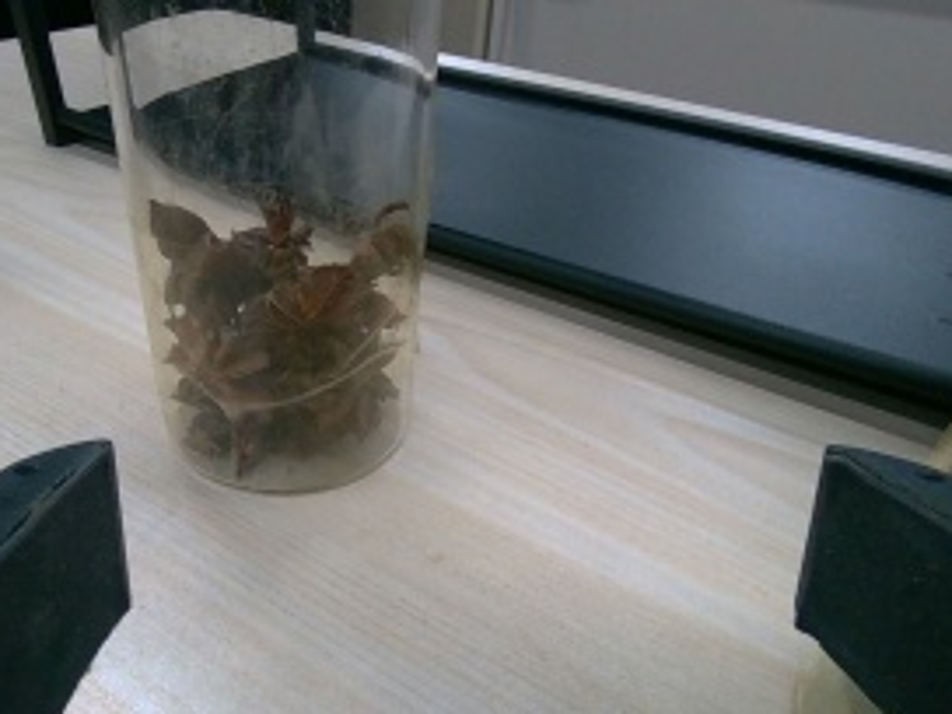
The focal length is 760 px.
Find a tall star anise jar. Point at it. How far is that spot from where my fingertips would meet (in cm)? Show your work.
Where the fingertips would meet: at (447, 479), depth: about 11.2 cm
Tall star anise jar: at (267, 89), depth: about 13.2 cm
Ahead = object depth - fingertip depth = 13.2 - 11.2 = 2.0 cm
Right of the fingertips: about -3.0 cm
Down from the fingertips: about -6.7 cm
Total distance = sqrt(ahead^2 + right^2 + down^2) = sqrt(2.0^2 + (-3.0)^2 + (-6.7)^2) = 7.6 cm
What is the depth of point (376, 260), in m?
0.158
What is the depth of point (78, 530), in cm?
8.3
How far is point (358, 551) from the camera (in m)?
0.170
